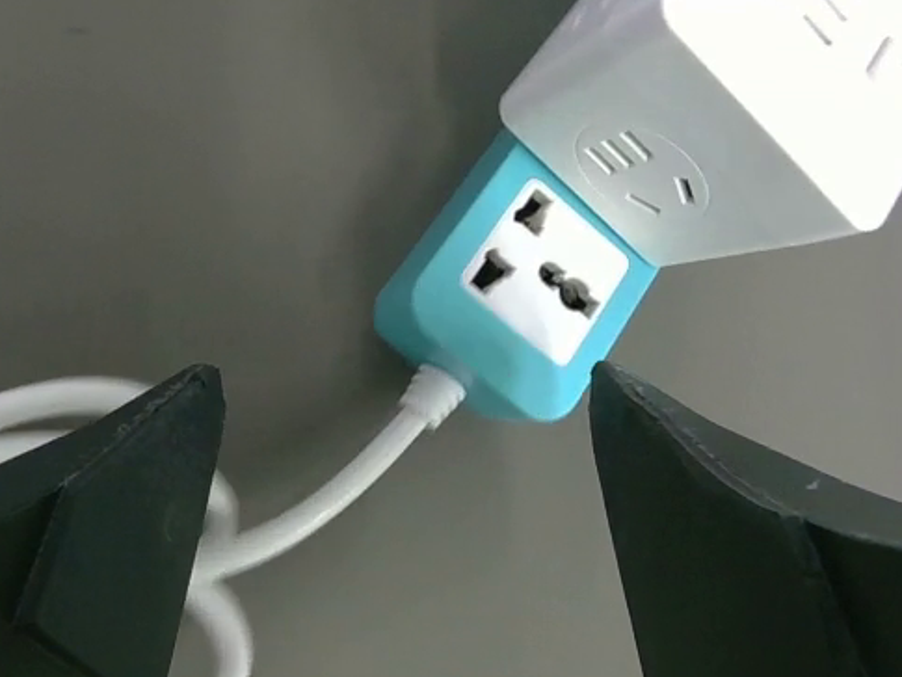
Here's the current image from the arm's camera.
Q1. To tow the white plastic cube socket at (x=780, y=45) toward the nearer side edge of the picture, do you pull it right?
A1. yes

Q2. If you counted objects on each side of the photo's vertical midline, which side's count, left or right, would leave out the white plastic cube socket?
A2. left

